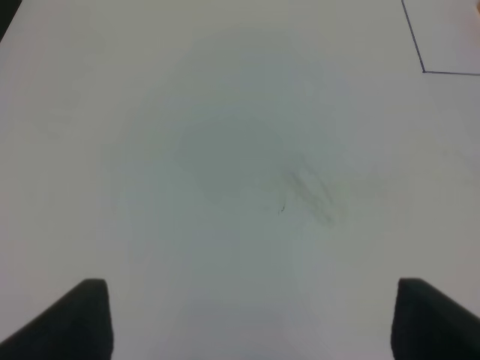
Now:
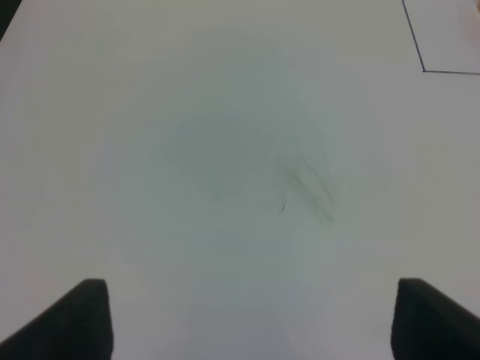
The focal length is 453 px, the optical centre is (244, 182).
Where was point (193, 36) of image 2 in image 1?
[193, 36]
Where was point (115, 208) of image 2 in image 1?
[114, 208]
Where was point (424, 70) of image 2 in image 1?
[424, 71]
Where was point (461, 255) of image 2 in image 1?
[460, 256]
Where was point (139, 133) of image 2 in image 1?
[138, 134]
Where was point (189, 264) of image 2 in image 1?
[188, 265]
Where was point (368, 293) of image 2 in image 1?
[367, 294]
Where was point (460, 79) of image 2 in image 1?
[459, 81]
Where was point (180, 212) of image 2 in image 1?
[179, 213]
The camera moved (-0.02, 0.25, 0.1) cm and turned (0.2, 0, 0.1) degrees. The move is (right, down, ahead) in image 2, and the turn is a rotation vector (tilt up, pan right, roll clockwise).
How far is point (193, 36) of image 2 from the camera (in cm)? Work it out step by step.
Same point in image 1: (193, 36)
Lens distortion: small
Without the rotation = (193, 36) rotated by (-0.2, 0, -0.1) degrees = (193, 38)
Shift in y = 38 - 36 = 2 px, too small to triangulate
Depth by eye ~ 53.9 cm
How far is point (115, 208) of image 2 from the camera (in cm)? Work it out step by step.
Same point in image 1: (114, 208)
Lens distortion: small
Without the rotation = (114, 208) rotated by (-0.2, 0, -0.1) degrees = (114, 210)
Shift in y = 210 - 208 = 2 px, too small to triangulate
Depth by eye ~ 40.2 cm
